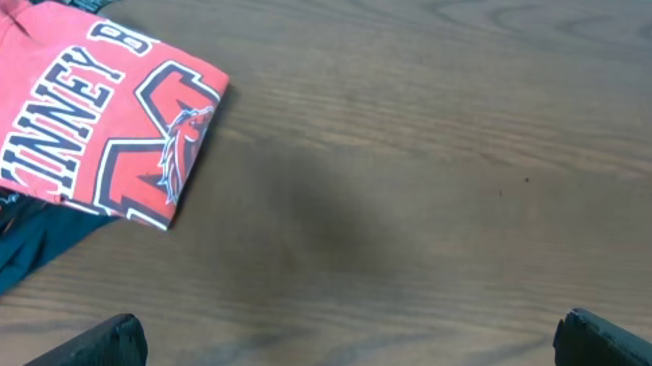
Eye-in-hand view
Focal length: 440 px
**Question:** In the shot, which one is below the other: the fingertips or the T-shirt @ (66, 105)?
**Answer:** The fingertips.

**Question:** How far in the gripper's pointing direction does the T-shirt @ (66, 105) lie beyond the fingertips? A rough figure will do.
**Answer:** 24 cm.

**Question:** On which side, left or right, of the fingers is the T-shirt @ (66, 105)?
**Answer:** Left.

